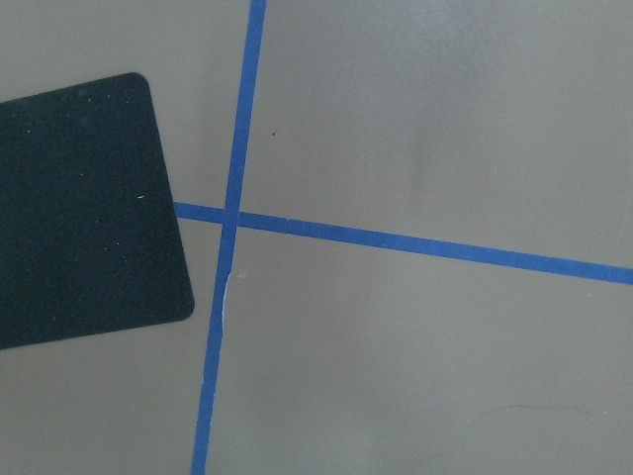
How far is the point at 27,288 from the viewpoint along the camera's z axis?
1.032ft

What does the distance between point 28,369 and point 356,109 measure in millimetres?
290

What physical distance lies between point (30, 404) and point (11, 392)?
0.053 feet

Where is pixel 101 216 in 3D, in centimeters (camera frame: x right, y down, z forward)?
(-14.4, -1.3, 30.5)

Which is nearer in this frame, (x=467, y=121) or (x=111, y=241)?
(x=467, y=121)

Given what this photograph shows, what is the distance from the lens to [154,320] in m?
0.31

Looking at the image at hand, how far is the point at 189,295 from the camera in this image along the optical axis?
1.005 ft

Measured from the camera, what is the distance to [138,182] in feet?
0.99

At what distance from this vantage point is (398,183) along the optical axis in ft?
0.95

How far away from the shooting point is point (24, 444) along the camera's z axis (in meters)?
0.33

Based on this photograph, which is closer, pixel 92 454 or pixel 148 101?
pixel 148 101

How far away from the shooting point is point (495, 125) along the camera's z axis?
0.922ft

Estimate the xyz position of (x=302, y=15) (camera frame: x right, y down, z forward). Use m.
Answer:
(-0.009, -0.137, 0.284)

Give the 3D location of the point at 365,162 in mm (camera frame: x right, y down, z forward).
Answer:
(31, -46, 290)

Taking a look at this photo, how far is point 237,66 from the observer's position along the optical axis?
290 millimetres

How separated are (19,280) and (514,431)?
351 millimetres

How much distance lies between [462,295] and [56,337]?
0.28 metres

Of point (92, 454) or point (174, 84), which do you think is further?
point (92, 454)

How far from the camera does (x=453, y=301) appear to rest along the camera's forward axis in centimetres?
29.4

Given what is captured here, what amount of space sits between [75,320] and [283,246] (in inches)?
6.05

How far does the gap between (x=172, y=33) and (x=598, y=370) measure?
1.142ft
